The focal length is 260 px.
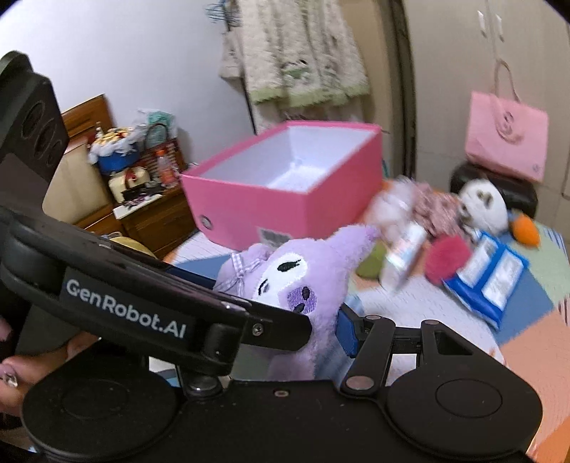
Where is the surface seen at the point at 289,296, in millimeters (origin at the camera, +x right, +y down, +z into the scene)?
(4, 24, 127)

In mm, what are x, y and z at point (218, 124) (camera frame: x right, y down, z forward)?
(-360, -716, 1400)

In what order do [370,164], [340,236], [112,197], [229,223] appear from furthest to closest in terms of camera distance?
[112,197]
[370,164]
[229,223]
[340,236]

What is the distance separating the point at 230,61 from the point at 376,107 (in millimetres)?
810

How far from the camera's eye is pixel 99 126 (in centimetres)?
94.5

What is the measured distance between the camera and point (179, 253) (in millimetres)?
393

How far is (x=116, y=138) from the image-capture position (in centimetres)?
91.0

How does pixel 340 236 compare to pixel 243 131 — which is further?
pixel 243 131

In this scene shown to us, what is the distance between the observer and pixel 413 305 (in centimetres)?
24.6

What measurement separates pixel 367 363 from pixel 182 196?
1.14 metres

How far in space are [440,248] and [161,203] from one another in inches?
41.27

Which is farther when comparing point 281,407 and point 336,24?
point 336,24

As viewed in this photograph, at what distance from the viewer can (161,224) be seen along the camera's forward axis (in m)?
1.07

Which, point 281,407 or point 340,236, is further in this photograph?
point 340,236

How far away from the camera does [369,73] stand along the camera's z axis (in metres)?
1.00

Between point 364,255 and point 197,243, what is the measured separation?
318 millimetres

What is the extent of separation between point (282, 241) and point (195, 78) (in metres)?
1.37

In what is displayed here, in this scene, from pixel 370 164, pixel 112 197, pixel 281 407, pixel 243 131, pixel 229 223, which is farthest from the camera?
pixel 243 131

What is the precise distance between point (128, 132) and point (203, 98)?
51.1cm

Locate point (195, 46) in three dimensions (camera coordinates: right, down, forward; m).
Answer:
(-0.468, -1.097, 1.091)

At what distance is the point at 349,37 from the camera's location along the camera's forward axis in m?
0.84

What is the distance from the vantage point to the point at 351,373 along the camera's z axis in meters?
0.06

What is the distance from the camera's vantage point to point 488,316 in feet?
0.65
